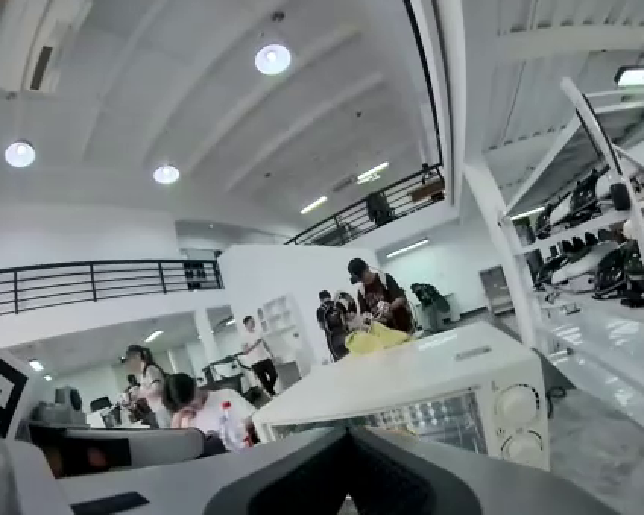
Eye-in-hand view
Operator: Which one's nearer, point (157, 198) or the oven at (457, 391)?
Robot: The oven at (457, 391) is nearer.
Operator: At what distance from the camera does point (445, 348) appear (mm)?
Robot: Estimated at 349 mm.
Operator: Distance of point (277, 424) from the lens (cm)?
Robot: The camera is 30.8 cm from point (277, 424).
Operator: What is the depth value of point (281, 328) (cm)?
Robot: The camera is 420.1 cm from point (281, 328).
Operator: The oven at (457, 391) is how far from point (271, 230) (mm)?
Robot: About 6718 mm.
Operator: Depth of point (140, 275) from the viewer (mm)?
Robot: Approximately 4141 mm.
